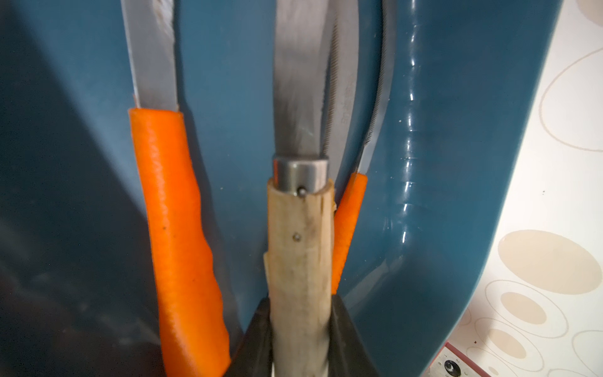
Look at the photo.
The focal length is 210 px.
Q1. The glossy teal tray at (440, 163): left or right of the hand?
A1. Easy: right.

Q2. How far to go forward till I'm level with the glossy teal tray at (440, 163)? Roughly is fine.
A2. 9 centimeters forward.

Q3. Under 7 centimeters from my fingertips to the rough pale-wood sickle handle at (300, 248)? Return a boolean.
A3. true

